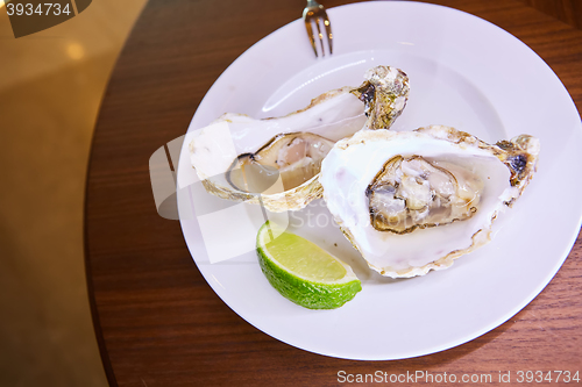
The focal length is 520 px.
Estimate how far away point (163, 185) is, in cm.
27.9
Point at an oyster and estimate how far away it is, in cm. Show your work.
Pixel: (291, 143)
Edges: (203, 183), (407, 87)
Span in pixels = √((407 − 203)² + (183 − 87)²) = 225 px
Real span ≈ 11.0 cm
Distance from the camera = focal length × real span / span in pixels = 520 × 11.0 / 225 = 25.4 cm
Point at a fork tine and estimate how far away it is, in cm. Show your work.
Pixel: (328, 31)
Edges: (325, 13), (332, 52)
Span in pixels = √((332 − 325)² + (52 − 13)²) = 40 px
Real span ≈ 2.1 cm
Distance from the camera = focal length × real span / span in pixels = 520 × 2.1 / 40 = 27.3 cm
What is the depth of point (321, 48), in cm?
27.4
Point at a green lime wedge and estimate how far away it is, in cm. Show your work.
Pixel: (304, 270)
Edges: (256, 239), (350, 299)
Span in pixels = √((350 − 256)² + (299 − 239)²) = 112 px
Real span ≈ 5.0 cm
Distance from the camera = focal length × real span / span in pixels = 520 × 5.0 / 112 = 23.2 cm
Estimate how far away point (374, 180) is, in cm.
23.6
